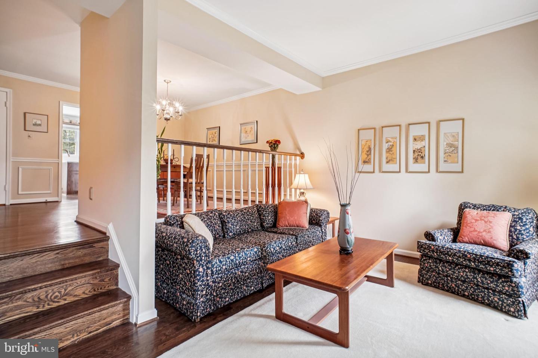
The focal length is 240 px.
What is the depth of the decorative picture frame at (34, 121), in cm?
461.7
